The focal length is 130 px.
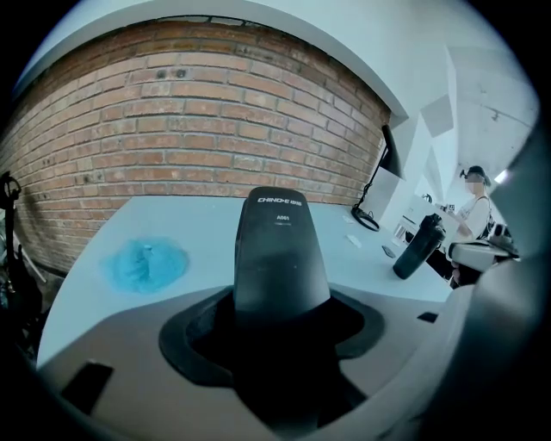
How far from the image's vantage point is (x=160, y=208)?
1.101ft

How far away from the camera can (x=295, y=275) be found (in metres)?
0.080

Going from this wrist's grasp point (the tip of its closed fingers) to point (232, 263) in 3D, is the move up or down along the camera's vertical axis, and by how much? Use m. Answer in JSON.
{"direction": "down", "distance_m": 0.037}

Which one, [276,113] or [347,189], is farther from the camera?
[347,189]

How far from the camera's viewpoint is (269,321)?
6.6cm

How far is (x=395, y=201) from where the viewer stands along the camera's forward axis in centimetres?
64.4

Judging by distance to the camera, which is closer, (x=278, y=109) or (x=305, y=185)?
(x=278, y=109)

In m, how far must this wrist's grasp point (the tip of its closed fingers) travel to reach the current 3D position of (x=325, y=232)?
0.359

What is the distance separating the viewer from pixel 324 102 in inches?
16.14

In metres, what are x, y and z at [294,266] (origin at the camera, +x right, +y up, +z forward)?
(0.012, -0.032, 0.083)

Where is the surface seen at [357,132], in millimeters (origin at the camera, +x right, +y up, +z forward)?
(422, 445, 526)

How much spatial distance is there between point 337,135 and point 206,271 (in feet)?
2.304

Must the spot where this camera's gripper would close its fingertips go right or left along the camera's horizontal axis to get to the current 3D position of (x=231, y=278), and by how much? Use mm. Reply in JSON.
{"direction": "left", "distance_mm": 89}

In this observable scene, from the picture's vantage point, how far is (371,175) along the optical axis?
0.722 metres

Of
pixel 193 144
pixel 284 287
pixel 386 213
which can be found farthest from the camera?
pixel 386 213

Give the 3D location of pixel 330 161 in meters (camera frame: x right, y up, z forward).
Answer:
(0.265, 0.278, 0.571)

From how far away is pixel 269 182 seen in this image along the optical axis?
0.529m

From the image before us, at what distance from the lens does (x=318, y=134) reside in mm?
482

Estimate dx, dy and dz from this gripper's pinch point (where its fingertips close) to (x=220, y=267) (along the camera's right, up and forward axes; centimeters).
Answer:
(-11.4, -4.2, 12.4)

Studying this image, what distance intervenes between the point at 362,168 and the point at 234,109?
2.414 feet

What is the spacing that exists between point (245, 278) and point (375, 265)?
0.426 metres

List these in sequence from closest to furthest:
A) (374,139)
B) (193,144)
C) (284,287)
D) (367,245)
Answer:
(284,287) → (193,144) → (367,245) → (374,139)

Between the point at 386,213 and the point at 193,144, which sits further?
the point at 386,213

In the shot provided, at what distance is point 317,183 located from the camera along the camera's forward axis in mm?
612

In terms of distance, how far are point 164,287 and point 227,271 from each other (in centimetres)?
11.8

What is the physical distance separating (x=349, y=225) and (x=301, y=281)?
54.5 cm

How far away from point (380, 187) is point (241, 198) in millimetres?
808
